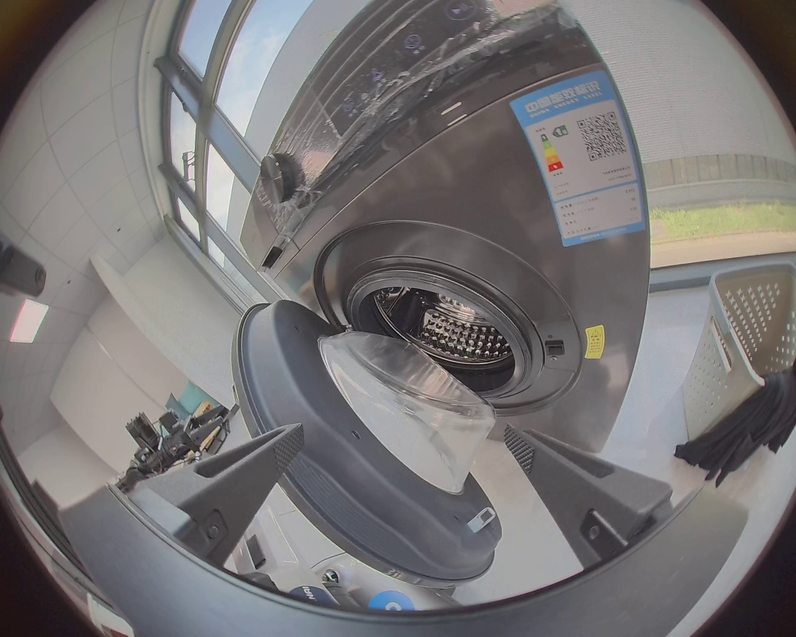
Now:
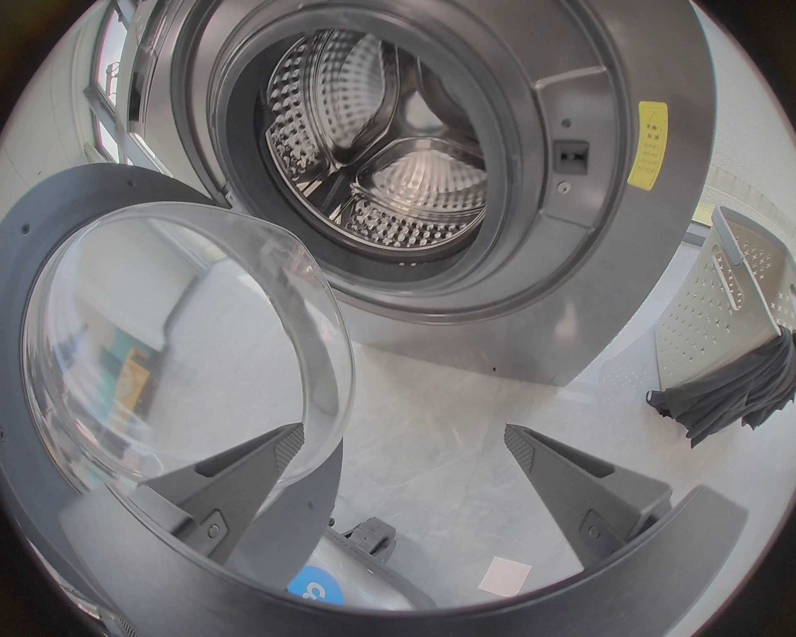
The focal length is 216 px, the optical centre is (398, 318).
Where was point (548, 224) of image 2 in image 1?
[549, 370]
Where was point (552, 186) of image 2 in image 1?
[547, 358]
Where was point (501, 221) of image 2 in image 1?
[525, 370]
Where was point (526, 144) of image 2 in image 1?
[532, 344]
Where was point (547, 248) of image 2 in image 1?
[553, 379]
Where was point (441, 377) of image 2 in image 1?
[501, 449]
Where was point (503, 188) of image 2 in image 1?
[523, 359]
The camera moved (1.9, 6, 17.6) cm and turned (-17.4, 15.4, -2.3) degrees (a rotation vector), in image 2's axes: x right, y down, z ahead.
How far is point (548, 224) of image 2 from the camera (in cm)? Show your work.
Same point in image 1: (549, 370)
Lens distortion: too large to triangulate
Depth: about 13.0 cm
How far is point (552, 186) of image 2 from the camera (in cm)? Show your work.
Same point in image 1: (547, 358)
Lens distortion: too large to triangulate
Depth: about 10.6 cm
